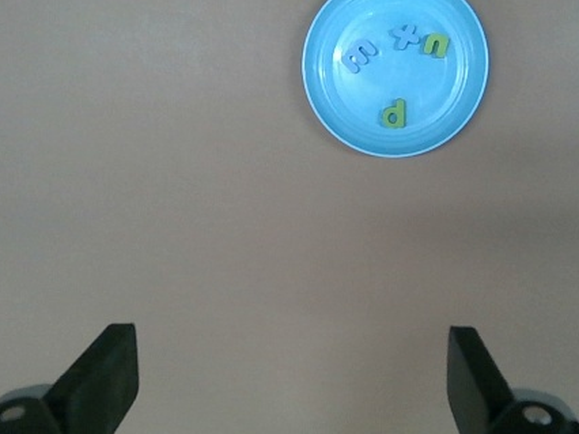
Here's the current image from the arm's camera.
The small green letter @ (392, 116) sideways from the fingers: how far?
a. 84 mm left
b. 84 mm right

b

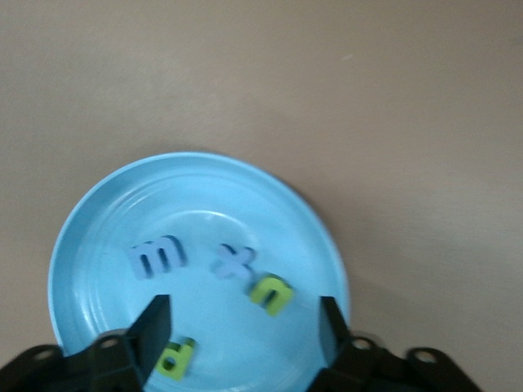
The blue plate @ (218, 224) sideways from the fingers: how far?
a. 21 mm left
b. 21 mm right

a

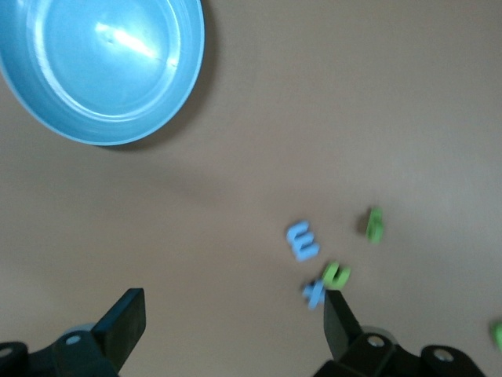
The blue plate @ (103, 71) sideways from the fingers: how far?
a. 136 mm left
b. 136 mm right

a

